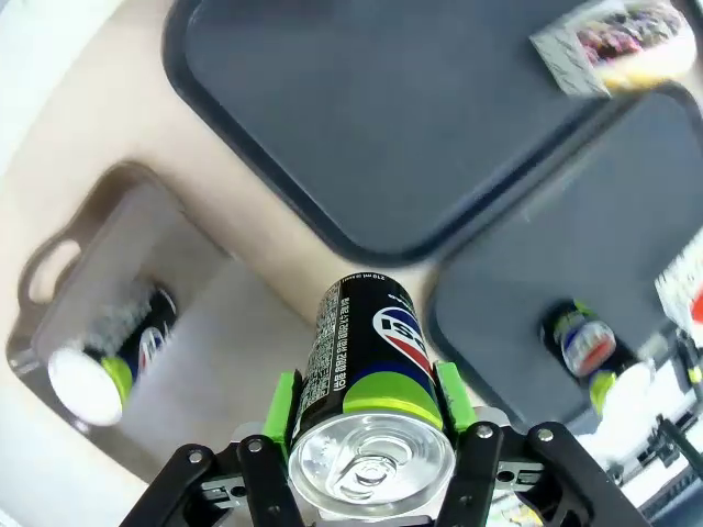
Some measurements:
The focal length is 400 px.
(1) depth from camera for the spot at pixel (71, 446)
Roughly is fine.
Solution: About 36 centimetres
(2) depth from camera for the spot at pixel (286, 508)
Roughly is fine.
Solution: About 8 centimetres
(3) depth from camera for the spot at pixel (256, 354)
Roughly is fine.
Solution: About 32 centimetres
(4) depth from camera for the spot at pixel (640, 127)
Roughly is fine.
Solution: About 26 centimetres
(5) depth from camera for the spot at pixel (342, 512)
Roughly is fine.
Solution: About 11 centimetres
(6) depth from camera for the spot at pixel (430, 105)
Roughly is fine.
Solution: About 25 centimetres
